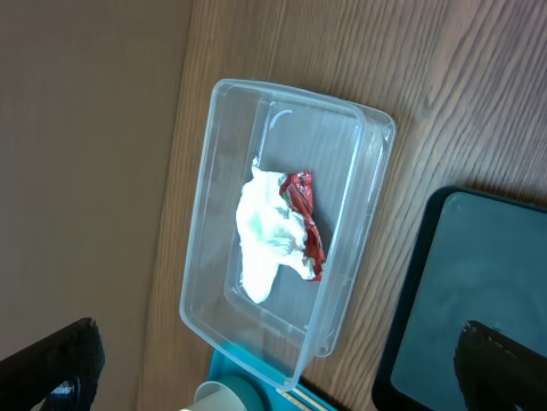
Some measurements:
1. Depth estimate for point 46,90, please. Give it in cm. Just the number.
44.2
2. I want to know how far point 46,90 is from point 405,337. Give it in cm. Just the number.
51.3
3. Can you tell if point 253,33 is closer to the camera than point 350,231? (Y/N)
N
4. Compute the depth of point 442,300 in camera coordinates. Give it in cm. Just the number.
39.6
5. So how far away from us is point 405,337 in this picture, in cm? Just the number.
42.2
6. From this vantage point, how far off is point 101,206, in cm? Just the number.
55.7
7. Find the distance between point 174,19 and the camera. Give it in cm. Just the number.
54.9
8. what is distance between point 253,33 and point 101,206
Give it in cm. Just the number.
33.4
